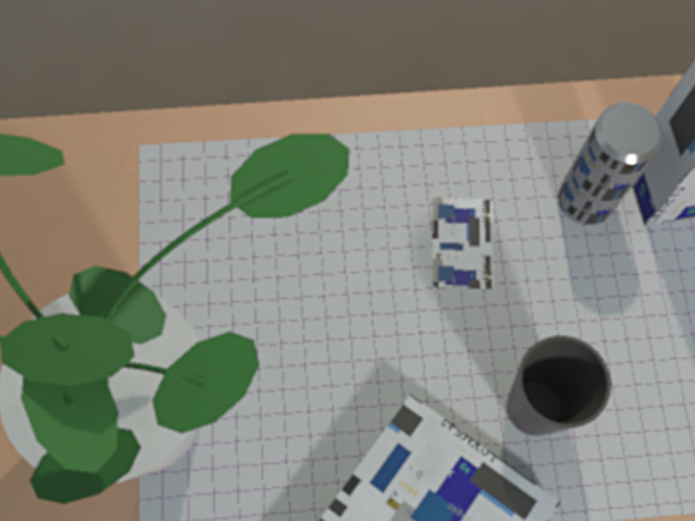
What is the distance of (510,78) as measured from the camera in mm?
1404

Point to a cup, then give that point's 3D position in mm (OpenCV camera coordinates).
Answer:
[558,387], at (176, 106, 719)

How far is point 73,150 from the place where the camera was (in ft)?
2.653

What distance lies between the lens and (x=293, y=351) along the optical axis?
2.441 feet

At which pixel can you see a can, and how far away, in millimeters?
[609, 162], 672 millimeters

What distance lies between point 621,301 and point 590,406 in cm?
14.6

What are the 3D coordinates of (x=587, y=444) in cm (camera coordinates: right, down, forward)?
(20.0, 15.4, 71.7)

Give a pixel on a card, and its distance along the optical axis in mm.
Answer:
(461,243), 778 mm

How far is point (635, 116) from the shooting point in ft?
2.205

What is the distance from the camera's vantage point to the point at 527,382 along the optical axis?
731mm

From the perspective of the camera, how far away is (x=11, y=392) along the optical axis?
1.983ft

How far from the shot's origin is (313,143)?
18.62 inches

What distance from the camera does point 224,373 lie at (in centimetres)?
48.6

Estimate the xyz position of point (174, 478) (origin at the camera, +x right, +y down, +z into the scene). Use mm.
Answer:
(-139, 176, 707)

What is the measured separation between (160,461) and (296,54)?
830 mm
